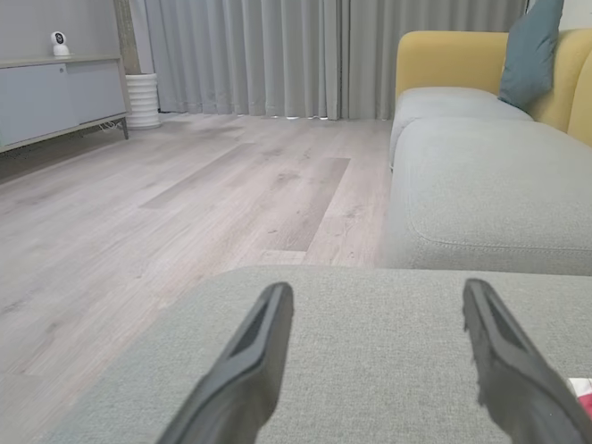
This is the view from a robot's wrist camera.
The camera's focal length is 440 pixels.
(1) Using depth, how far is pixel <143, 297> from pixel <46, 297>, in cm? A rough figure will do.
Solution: 25 cm
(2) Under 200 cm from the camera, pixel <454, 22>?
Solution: nope
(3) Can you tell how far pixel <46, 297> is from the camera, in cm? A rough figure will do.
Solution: 122 cm
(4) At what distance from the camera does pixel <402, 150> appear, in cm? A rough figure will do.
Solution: 127 cm
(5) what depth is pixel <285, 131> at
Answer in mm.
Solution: 3265 mm
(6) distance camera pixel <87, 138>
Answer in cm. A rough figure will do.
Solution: 314 cm
